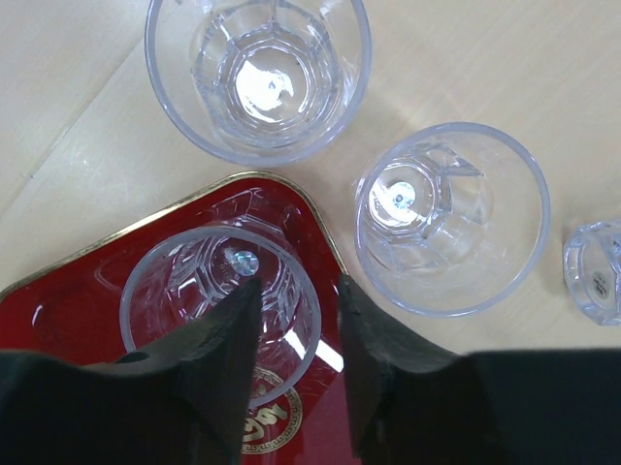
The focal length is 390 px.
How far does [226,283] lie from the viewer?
18.4 centimetres

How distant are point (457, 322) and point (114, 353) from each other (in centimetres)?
18.3

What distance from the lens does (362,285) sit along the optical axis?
0.20 meters

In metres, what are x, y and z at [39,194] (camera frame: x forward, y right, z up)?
(0.182, -0.131, 0.020)

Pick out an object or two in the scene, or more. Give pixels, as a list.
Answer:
- glass (199, 276)

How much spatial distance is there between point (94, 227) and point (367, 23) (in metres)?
0.16

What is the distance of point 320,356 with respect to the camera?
8.03 inches

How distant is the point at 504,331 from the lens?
0.689ft

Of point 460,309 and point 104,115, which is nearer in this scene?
point 104,115

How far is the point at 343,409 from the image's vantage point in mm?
213

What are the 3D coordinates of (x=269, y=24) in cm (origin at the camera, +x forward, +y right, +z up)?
(16.9, -1.9, 9.4)

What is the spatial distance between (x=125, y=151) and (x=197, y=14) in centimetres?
7.0

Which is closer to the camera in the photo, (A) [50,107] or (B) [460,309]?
(A) [50,107]

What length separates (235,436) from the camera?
9.9 centimetres

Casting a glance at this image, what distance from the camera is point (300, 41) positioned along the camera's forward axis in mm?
171

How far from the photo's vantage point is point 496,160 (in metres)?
0.19

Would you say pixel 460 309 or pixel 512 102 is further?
pixel 460 309

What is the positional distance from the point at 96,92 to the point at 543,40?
0.678ft
